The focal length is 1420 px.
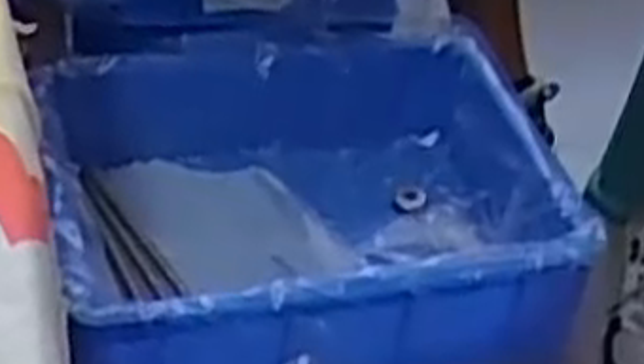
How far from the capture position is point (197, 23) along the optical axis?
49.05 inches

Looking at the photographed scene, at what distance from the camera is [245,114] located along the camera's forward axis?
1.266 m

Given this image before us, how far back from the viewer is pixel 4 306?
0.379 m

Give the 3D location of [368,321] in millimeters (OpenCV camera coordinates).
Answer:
(34, 102, 1055)

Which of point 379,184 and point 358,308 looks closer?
point 358,308

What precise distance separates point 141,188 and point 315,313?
26.8cm

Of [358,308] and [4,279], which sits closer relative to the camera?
[4,279]

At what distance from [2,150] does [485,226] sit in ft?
2.726

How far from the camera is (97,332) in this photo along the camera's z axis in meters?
0.989

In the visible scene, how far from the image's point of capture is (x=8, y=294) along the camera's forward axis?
0.383 m

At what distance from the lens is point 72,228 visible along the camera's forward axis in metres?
1.061

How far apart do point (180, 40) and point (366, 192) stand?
8.70 inches

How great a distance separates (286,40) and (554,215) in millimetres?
290

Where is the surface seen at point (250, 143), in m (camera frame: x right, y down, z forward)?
(-0.064, -0.035, 1.278)

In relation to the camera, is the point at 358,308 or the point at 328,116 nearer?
the point at 358,308

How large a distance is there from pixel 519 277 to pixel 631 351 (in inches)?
13.07

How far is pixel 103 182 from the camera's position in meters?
1.247

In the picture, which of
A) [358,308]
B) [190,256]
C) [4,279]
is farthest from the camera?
[190,256]

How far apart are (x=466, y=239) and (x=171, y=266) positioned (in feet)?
0.830

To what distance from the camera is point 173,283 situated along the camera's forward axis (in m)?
1.173

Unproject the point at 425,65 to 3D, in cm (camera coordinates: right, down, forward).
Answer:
(9.3, -10.5, 127.7)

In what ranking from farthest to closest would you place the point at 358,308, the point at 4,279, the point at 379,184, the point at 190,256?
the point at 379,184, the point at 190,256, the point at 358,308, the point at 4,279

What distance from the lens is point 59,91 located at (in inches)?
47.63
